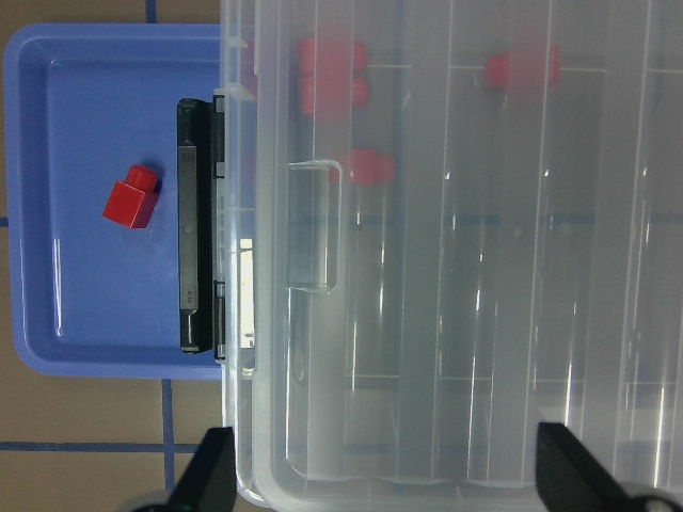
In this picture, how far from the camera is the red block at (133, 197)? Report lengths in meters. 0.454 meters.
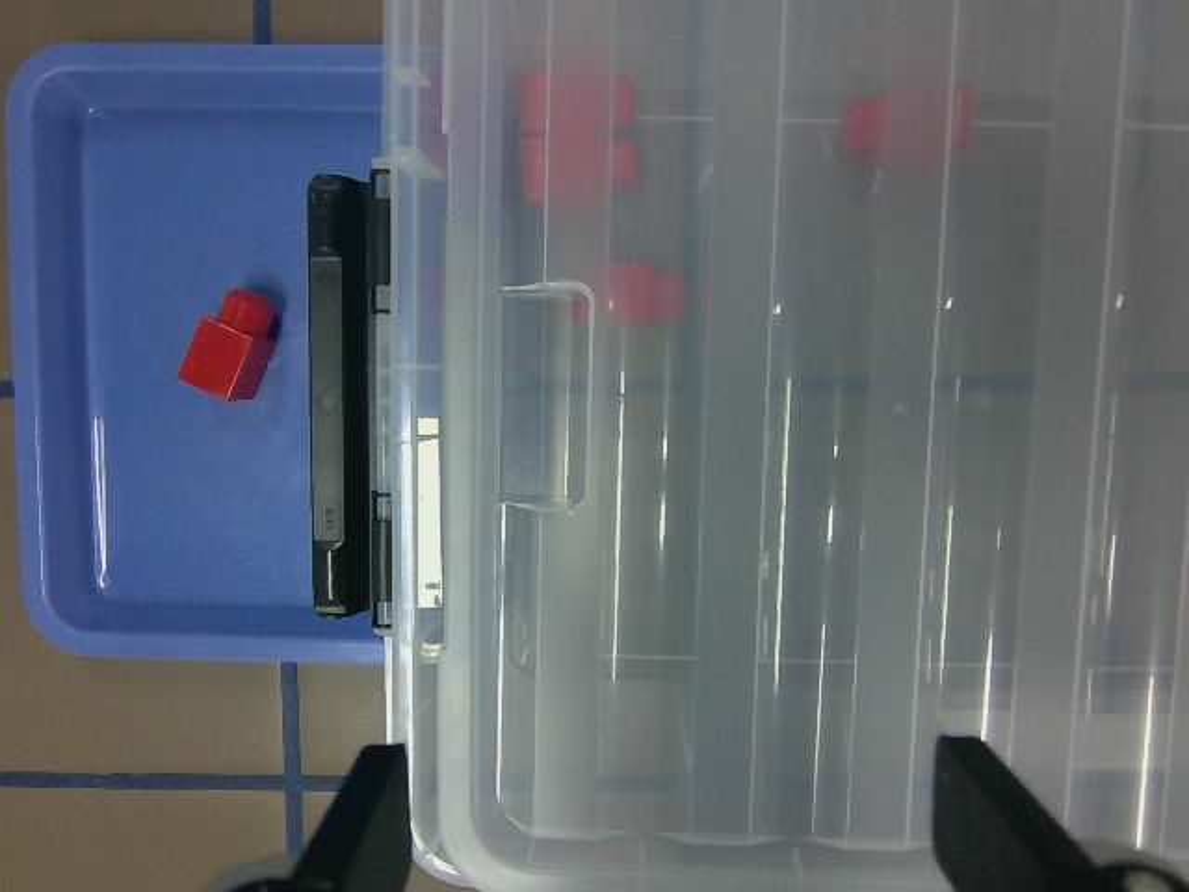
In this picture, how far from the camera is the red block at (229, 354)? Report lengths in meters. 0.455 meters.
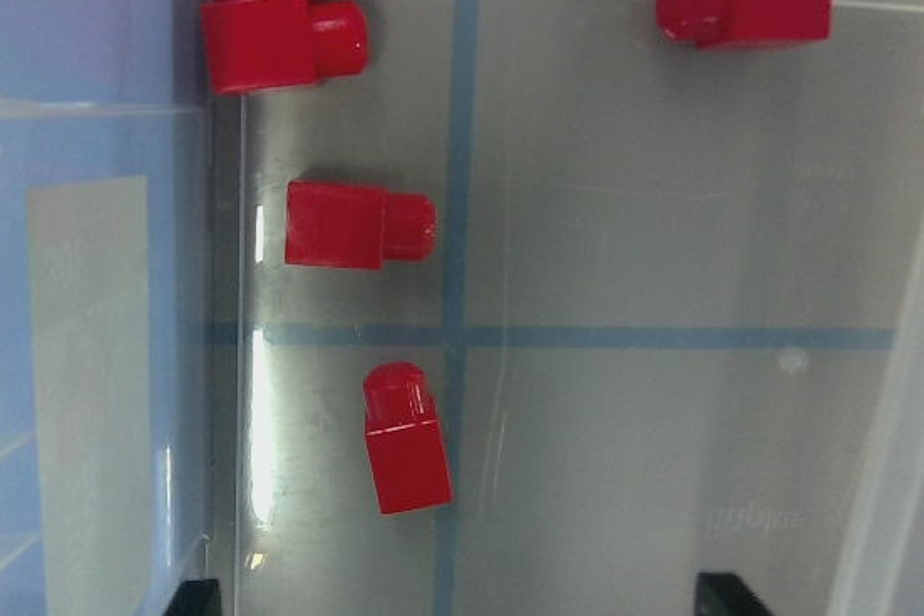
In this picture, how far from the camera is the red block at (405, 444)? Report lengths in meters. 0.312 meters.
